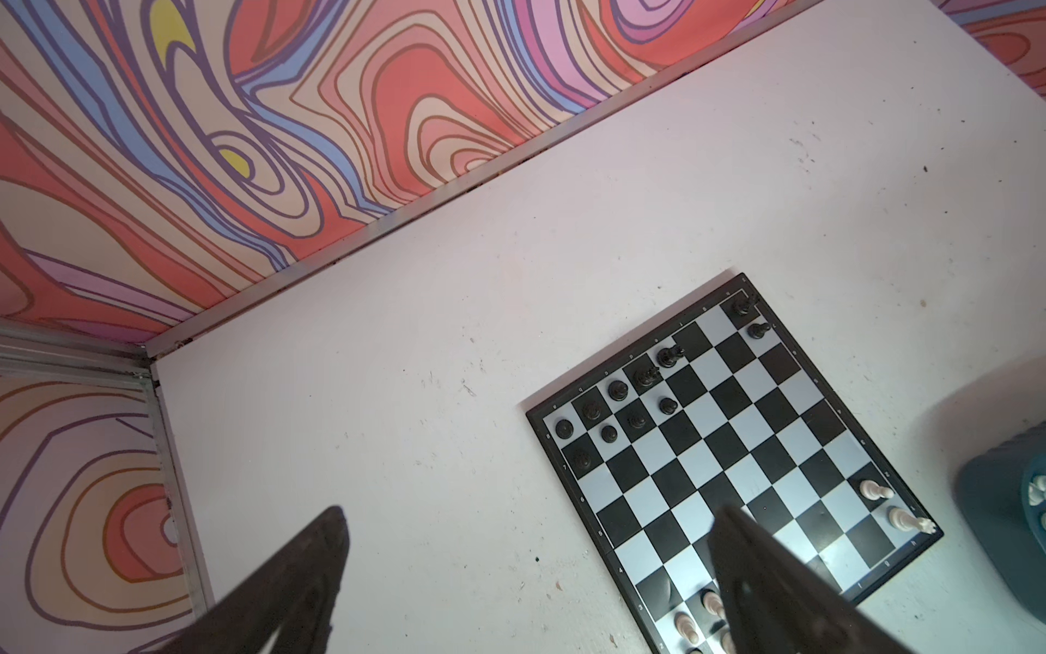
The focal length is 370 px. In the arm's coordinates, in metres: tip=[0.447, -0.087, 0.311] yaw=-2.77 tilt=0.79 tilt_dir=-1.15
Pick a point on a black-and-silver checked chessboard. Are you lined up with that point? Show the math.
Black-and-silver checked chessboard: at (760, 443)
Spot straight below the gripper: (536, 473)
Offset right in the picture ≈ 0.221 m
Offset up in the picture ≈ 0.024 m
Picture right, in the arm's axes = (cos(yaw), sin(yaw)) = (cos(-2.77), sin(-2.77)) = (-0.932, -0.363)
Picture up, in the arm's axes = (-sin(yaw), cos(yaw)) = (0.363, -0.932)
Move = offset right × picture right + offset up × picture up = 0.221 × (-0.932, -0.363) + 0.024 × (0.363, -0.932) = (-0.197, -0.103) m
New position = tip + move = (0.447, -0.087) + (-0.197, -0.103) = (0.250, -0.190) m
Distance to move = √((-0.197)² + (-0.103)²) = 0.222 m
Lined up (within 0.02 m)? 0.222 ≥ 0.02, so no
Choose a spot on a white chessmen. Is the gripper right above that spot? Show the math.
White chessmen: at (902, 519)
Spot straight below the gripper: (536, 473)
Offset right in the picture ≈ 0.331 m
Offset up in the picture ≈ -0.038 m
Picture right, in the arm's axes = (cos(yaw), sin(yaw)) = (cos(-2.77), sin(-2.77)) = (-0.932, -0.363)
Picture up, in the arm's axes = (-sin(yaw), cos(yaw)) = (0.363, -0.932)
Move = offset right × picture right + offset up × picture up = 0.331 × (-0.932, -0.363) + (-0.038) × (0.363, -0.932) = (-0.322, -0.085) m
New position = tip + move = (0.447, -0.087) + (-0.322, -0.085) = (0.125, -0.172) m
Distance to move = √((-0.322)² + (-0.085)²) = 0.333 m
Lined up (within 0.02 m)? 0.333 ≥ 0.02, so no
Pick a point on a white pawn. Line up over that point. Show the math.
White pawn: at (873, 491)
Spot straight below the gripper: (536, 473)
Offset right in the picture ≈ 0.311 m
Offset up in the picture ≈ -0.016 m
Picture right, in the arm's axes = (cos(yaw), sin(yaw)) = (cos(-2.77), sin(-2.77)) = (-0.932, -0.363)
Picture up, in the arm's axes = (-sin(yaw), cos(yaw)) = (0.363, -0.932)
Move = offset right × picture right + offset up × picture up = 0.311 × (-0.932, -0.363) + (-0.016) × (0.363, -0.932) = (-0.296, -0.098) m
New position = tip + move = (0.447, -0.087) + (-0.296, -0.098) = (0.151, -0.185) m
Distance to move = √((-0.296)² + (-0.098)²) = 0.312 m
Already lined up (within 0.02 m)? 0.312 ≥ 0.02, so no
